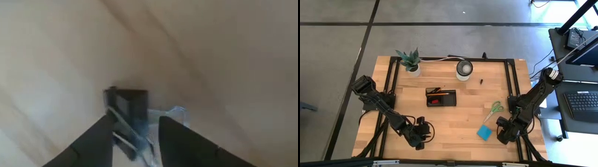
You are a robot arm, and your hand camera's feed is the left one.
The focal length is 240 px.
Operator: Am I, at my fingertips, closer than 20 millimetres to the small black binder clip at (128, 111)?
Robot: yes
